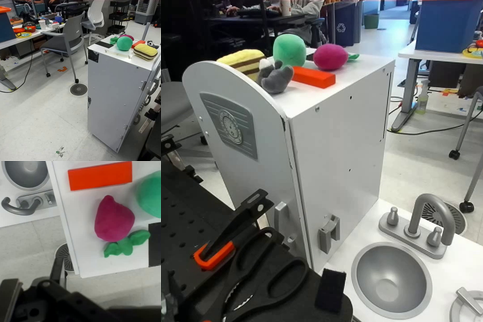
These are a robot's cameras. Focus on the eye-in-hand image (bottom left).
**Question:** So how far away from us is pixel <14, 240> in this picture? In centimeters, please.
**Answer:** 124.8

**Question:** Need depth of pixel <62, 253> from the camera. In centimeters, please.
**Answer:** 127.3

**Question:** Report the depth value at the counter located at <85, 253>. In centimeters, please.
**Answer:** 34.5

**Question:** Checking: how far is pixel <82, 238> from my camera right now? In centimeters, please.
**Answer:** 33.3

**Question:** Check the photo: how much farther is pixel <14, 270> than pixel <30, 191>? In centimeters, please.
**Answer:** 68.1

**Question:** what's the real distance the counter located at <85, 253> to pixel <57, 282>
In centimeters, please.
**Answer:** 22.0

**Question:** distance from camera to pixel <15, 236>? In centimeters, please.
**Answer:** 123.5

